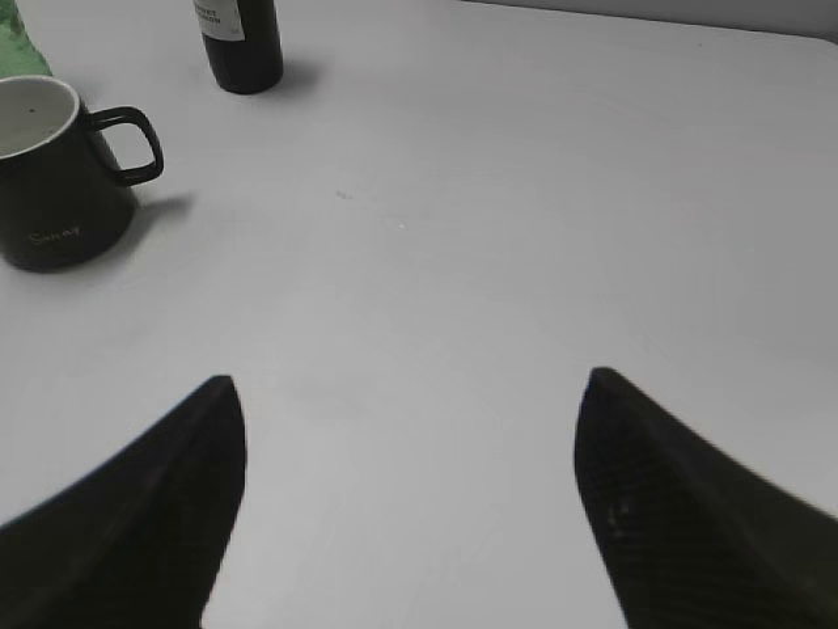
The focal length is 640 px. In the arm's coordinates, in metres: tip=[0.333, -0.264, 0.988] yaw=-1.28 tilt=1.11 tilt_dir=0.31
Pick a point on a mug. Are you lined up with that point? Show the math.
Mug: pixel (59, 176)
Spot straight below the gripper: below the picture
Error right in the picture ≈ -0.201 m
Error up in the picture ≈ 0.225 m
Picture right, in the arm's axes = (cos(yaw), sin(yaw)) = (cos(-1.28), sin(-1.28)) = (0.287, -0.958)
Picture up, in the arm's axes = (-sin(yaw), cos(yaw)) = (0.958, 0.287)
Move = error right · picture right + error up · picture up = -0.201 · (0.287, -0.958) + 0.225 · (0.958, 0.287) = (0.158, 0.257) m
Target = tip + move = (0.333, -0.264) + (0.158, 0.257) = (0.491, -0.007) m
Distance to move = √(0.158² + 0.257²) = 0.302 m
Lined up (within 0.02 m)? 0.302 ≥ 0.02, so no
